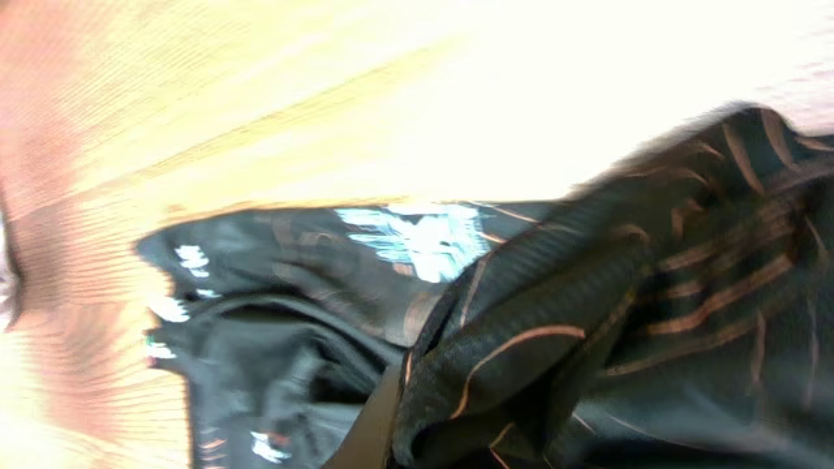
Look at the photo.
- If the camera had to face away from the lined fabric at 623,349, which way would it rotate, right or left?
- left
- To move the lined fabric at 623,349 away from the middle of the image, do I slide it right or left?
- right
